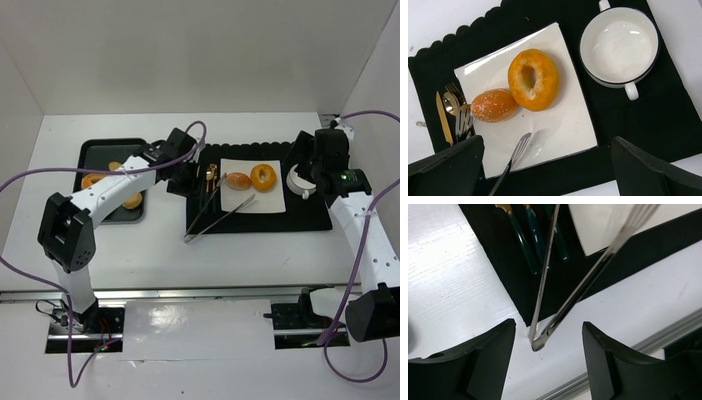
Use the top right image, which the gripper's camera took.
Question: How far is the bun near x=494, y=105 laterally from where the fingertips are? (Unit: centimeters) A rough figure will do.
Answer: left 9

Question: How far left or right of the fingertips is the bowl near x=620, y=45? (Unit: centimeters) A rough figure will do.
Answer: right 10

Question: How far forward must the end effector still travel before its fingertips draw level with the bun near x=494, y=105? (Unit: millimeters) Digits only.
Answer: 157

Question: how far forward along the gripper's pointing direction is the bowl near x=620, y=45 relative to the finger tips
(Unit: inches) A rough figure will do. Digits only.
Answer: 8

